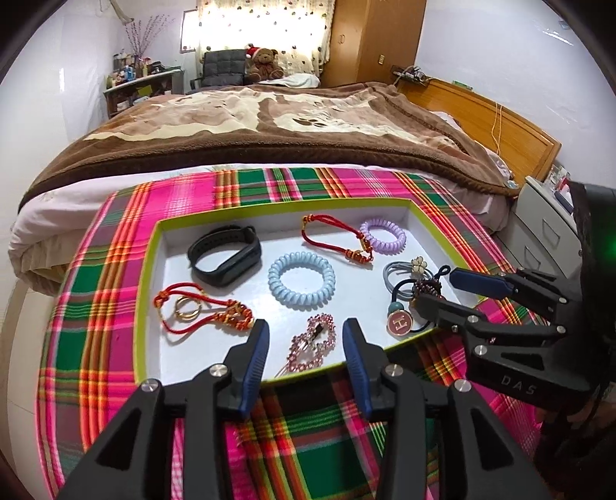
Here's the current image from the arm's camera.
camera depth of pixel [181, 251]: 20.3 cm
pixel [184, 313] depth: 16.2 cm
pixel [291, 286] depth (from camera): 19.2 cm
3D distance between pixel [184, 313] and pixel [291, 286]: 8.8 cm
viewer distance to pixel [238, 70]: 161.7 cm
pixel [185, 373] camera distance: 13.3 cm
